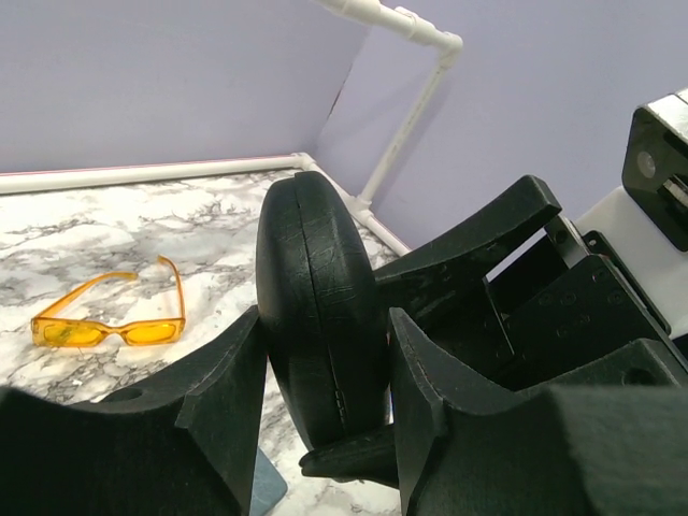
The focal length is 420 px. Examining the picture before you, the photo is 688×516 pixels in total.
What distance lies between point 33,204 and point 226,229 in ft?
0.864

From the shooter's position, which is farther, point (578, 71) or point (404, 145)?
point (404, 145)

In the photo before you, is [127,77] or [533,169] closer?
[127,77]

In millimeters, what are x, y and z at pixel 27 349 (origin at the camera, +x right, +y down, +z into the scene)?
(-325, 88, 423)

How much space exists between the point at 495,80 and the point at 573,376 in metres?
0.738

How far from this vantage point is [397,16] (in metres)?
0.555

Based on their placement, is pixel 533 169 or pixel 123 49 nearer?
pixel 123 49

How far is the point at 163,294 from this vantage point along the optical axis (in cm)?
55.0

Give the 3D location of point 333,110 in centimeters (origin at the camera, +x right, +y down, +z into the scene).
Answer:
(-3.2, -35.5, 97.6)

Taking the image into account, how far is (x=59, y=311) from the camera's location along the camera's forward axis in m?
0.468

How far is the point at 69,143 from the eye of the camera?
59.6 centimetres

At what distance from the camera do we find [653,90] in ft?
2.026

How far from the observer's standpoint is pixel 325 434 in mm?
135

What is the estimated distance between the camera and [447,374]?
87 millimetres

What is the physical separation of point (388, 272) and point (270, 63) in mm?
707

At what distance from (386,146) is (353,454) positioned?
0.839 meters

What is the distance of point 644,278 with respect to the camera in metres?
0.156

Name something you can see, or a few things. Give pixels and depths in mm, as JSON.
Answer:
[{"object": "yellow-orange sunglasses", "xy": [77, 334], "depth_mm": 438}]
